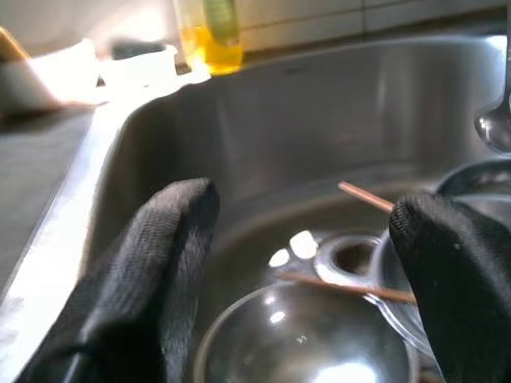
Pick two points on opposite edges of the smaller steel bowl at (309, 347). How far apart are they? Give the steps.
True size: about 14.7 cm
Edges: (200, 347), (410, 347)
Apparent size = 410 - 200 = 210 px
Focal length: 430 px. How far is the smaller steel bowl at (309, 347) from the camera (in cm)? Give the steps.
Depth = focal length * true size / apparent size = 430 * 14.7 / 210 = 30.1 cm
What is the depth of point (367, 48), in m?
0.527
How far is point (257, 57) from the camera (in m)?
0.535
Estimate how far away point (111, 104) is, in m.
0.431
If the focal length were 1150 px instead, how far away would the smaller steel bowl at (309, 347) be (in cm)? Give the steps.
Depth = focal length * true size / apparent size = 1150 * 14.7 / 210 = 80.5 cm
